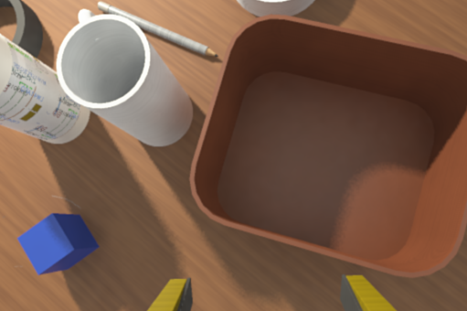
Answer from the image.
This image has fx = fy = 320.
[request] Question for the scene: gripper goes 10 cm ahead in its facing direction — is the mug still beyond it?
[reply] Yep.
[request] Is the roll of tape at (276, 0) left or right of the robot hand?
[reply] right
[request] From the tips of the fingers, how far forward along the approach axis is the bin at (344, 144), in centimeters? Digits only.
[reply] 17.9
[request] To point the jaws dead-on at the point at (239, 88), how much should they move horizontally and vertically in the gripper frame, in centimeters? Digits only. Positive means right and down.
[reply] -1.6, -7.6
